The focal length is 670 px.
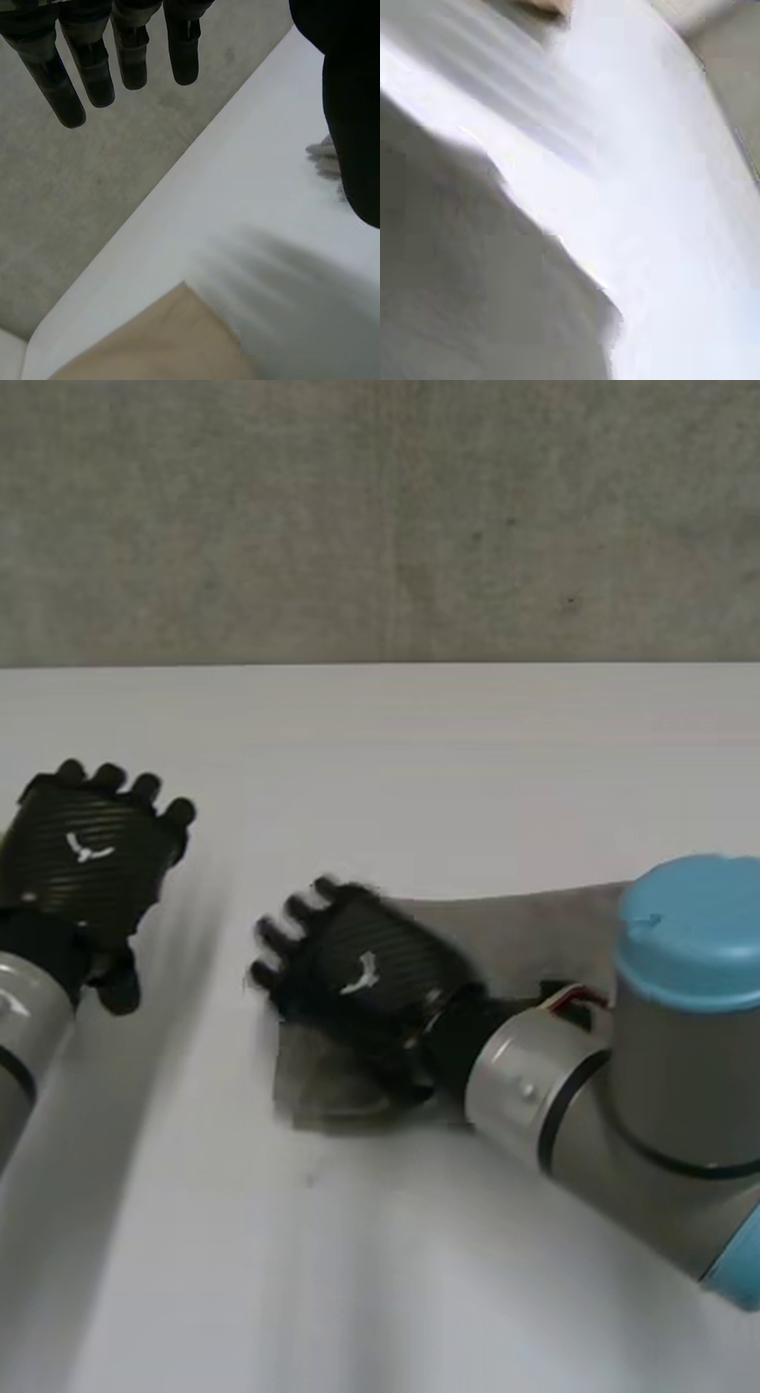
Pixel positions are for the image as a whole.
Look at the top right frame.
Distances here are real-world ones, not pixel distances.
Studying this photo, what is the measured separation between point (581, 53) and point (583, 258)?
0.21 meters

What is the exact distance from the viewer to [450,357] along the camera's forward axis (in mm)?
214

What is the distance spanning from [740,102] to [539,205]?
568 mm

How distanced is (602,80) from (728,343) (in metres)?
0.20

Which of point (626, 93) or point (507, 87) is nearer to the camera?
point (507, 87)

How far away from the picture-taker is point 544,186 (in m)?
0.33

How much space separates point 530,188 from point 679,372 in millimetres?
119

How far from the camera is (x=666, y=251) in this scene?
1.376ft

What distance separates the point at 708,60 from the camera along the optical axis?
34.73 inches

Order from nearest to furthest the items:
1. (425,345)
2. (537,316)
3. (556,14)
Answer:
(425,345)
(537,316)
(556,14)

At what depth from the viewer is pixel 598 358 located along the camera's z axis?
0.29 metres

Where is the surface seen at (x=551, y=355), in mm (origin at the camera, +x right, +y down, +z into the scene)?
(-8, 62, 260)

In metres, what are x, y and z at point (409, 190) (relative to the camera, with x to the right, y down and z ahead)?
(-0.058, 0.000, 0.239)

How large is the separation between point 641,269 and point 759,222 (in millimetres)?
347

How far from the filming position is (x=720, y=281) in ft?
1.56

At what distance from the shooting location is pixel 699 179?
0.57m

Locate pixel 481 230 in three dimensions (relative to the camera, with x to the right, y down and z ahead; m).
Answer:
(-0.035, 0.016, 0.263)

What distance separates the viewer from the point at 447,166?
266 mm

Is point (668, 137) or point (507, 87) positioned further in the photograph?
point (668, 137)

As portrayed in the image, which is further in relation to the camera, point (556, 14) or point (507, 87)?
point (556, 14)

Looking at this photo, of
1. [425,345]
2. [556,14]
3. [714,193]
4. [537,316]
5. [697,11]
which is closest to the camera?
[425,345]

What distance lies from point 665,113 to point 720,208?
0.09 m

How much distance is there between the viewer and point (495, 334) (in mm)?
237
